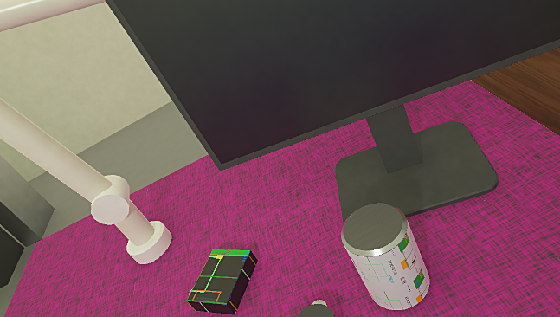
[INFO] deeper object, the monitor seen at (344,42) vs pixel (310,196): pixel (310,196)
[INFO] the box seen at (222,281) to the can seen at (386,255) straight line (m): 0.27
[INFO] the box seen at (222,281) camera depth (m): 0.62
[INFO] the can seen at (386,255) observed depth (m): 0.45
[INFO] pixel (353,277) distance from viewpoint (m): 0.57
[INFO] straight-line distance pixel (377,73) to pixel (310,196) (m): 0.25
[INFO] nearest pick (pixel (172,160), pixel (345,212)): pixel (345,212)
